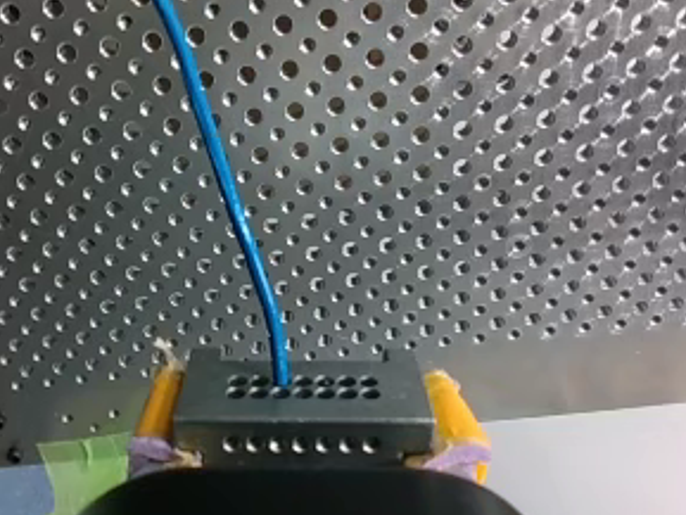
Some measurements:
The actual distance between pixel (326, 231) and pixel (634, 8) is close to 17.6 cm.
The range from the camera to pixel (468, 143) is 36.2 cm.
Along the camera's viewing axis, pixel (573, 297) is 41.4 cm out.
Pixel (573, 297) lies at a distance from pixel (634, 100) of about 11.3 cm.
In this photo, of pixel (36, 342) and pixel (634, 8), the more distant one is pixel (36, 342).
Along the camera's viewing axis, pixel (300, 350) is 42.1 cm out.
